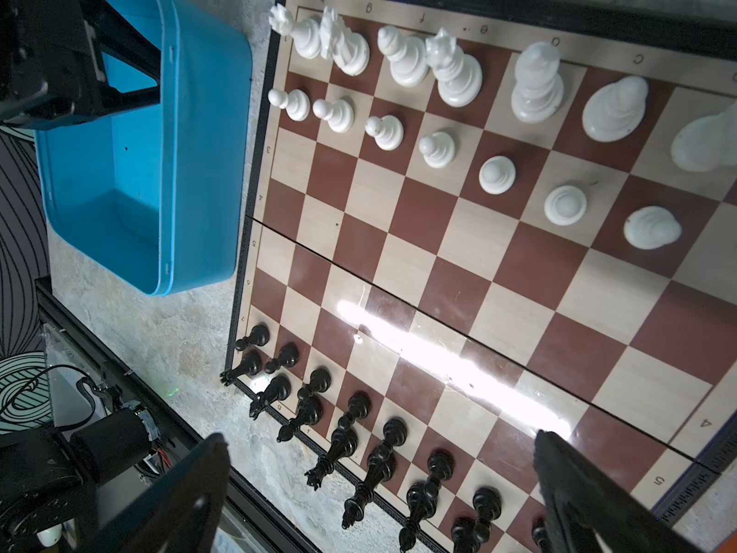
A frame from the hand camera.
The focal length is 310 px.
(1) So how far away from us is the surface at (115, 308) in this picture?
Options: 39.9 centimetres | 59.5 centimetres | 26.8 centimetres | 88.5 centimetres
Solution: 39.9 centimetres
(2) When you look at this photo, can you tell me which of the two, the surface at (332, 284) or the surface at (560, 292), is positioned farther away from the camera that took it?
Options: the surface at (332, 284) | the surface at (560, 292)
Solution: the surface at (332, 284)
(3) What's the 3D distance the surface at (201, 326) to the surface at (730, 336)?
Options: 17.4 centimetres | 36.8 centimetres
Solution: 36.8 centimetres
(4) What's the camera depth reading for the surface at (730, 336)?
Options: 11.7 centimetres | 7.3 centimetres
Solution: 11.7 centimetres
